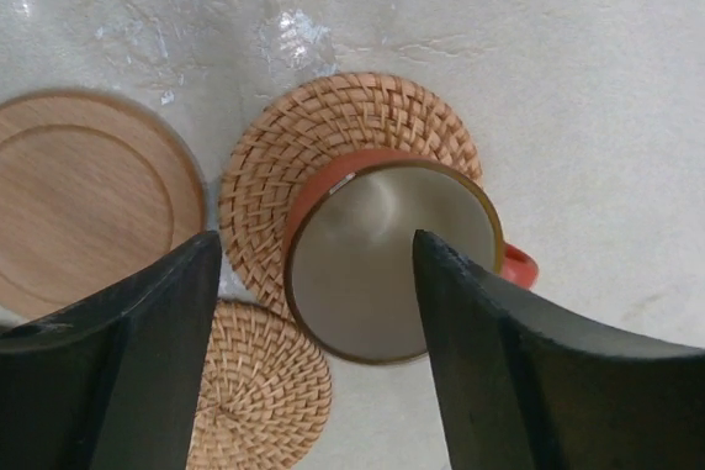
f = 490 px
Q1. Suppose you drive the end effector forward by 8 cm. Would you still come up short of the woven coaster near (333, 116)? Return a boolean.
A1. false

Q2. Are the gripper and the orange-tan cup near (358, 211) aligned to within 1.1 cm? Return a boolean.
A2. false

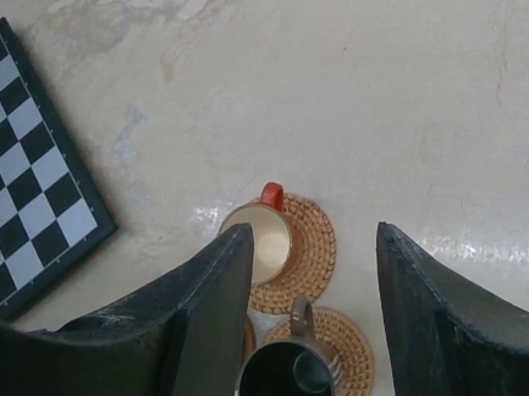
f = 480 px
Q3. Suppose you drive the end effector forward by 21 cm. Would you still come up short of the woven coaster near (308, 279)? Return a boolean.
A3. false

